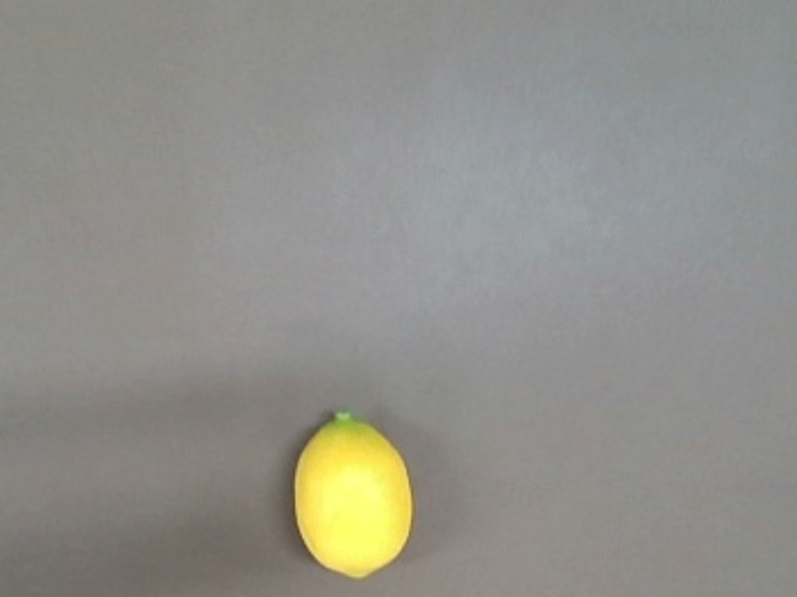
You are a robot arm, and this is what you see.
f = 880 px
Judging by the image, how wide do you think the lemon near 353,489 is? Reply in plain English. The lemon near 353,489: about 62 millimeters.
